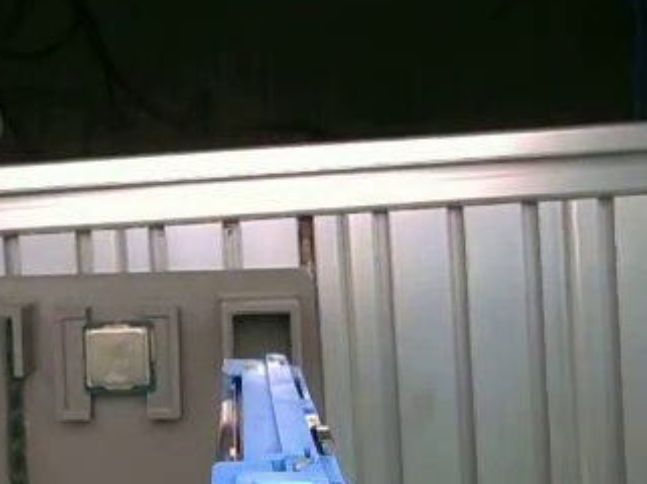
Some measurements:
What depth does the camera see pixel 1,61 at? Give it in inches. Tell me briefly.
Pixel 1,61 lies at roughly 47.9 in from the camera.
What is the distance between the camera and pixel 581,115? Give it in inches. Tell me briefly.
The camera is separated from pixel 581,115 by 51.8 in.
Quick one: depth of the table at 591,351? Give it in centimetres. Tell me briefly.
The estimated depth of the table at 591,351 from the camera is 44.7 cm.
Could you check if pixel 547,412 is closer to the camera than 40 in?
yes
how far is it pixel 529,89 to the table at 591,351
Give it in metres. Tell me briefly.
From pixel 529,89 to the table at 591,351 it is 0.926 m.
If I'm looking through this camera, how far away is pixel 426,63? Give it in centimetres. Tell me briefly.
Seen from the camera, pixel 426,63 lies at a depth of 128.4 cm.
